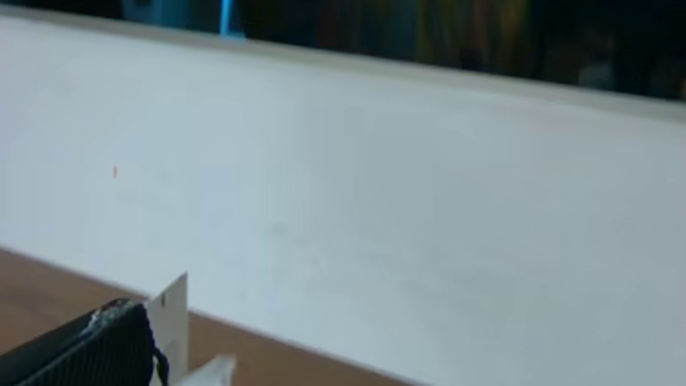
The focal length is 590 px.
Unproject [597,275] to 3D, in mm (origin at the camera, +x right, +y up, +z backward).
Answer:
(270, -89, -604)

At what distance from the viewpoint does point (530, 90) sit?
62.1 centimetres

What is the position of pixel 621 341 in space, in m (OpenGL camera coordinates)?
(0.296, -0.158, -0.606)

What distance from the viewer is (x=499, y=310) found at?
2.165 feet

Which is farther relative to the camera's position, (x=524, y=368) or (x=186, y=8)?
(x=186, y=8)

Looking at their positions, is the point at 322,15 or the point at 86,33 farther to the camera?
the point at 86,33

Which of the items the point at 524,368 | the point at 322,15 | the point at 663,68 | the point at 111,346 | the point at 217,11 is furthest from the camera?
the point at 217,11

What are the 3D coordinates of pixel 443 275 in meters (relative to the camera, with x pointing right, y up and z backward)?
(0.117, -0.095, -0.684)

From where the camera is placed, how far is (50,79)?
0.929 m

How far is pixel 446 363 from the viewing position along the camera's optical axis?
70.2 centimetres

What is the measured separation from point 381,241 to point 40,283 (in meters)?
0.514

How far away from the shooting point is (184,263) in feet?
2.824

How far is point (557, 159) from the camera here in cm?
60.3

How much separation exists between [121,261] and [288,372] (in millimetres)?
330

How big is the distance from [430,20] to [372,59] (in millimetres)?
88

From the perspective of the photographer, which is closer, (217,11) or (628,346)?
(628,346)

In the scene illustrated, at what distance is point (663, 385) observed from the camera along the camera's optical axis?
1.957 ft

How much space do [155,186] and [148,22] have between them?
236 millimetres

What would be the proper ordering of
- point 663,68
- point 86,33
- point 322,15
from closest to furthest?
point 663,68
point 322,15
point 86,33

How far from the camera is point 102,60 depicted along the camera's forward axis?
2.874 ft

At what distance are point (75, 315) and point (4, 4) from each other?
0.524 m

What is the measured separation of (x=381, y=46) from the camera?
0.720m

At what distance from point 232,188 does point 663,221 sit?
1.723 ft
